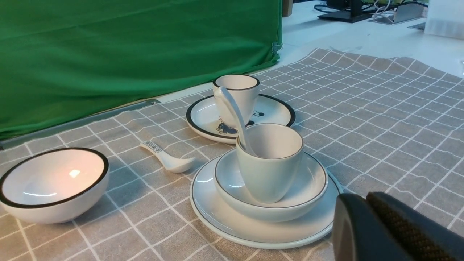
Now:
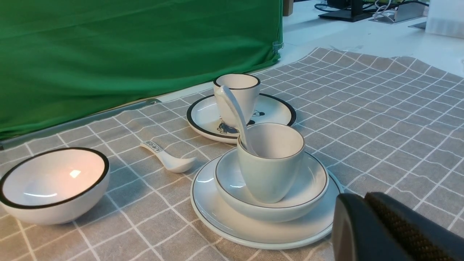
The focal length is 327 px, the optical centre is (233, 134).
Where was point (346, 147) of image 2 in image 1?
[345, 147]
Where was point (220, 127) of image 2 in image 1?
[220, 127]
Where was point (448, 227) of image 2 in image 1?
[448, 227]
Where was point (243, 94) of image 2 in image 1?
[242, 94]
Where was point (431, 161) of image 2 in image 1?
[430, 161]
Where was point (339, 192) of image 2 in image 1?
[338, 192]
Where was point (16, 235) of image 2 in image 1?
[16, 234]
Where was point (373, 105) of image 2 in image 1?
[372, 105]
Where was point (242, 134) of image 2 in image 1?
[241, 134]
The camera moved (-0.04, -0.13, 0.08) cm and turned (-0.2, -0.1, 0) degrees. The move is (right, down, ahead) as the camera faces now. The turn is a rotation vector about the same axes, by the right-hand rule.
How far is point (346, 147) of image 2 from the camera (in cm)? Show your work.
Match in image 1: (345, 147)
Lens distortion: small
Corrected for the turn = (345, 147) rotated by (0.2, 0.1, 0) degrees = (346, 146)
Shift in y = 146 - 147 = -1 px, too small to triangulate
Estimated depth ~ 51.5 cm
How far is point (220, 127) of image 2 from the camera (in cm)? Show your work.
Match in image 1: (220, 127)
Lens distortion: small
Corrected for the turn = (220, 127) rotated by (0.2, 0.1, 0) degrees = (221, 126)
Shift in x = 221 - 220 = 1 px, too small to triangulate
Estimated depth ~ 56.4 cm
